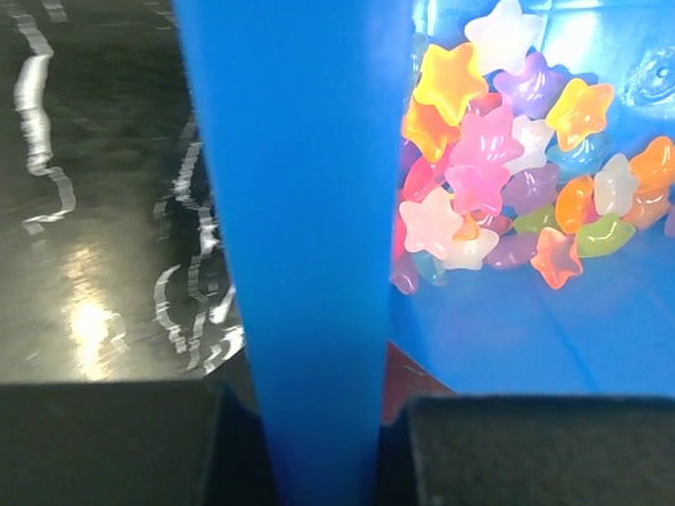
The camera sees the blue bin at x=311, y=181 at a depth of 3.8 cm.
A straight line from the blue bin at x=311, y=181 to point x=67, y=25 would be 22.5 cm long.
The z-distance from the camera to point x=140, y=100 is 22.5 cm.
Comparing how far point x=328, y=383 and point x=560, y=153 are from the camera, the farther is point x=560, y=153.
